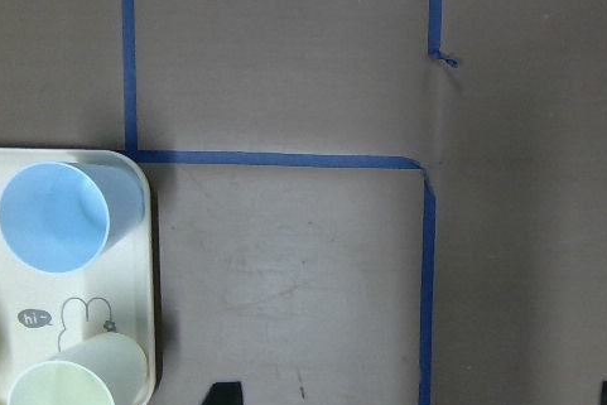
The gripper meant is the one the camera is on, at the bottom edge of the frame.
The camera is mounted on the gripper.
From the end effector fingertips to the cup @ (68, 401) it is 42 centimetres.
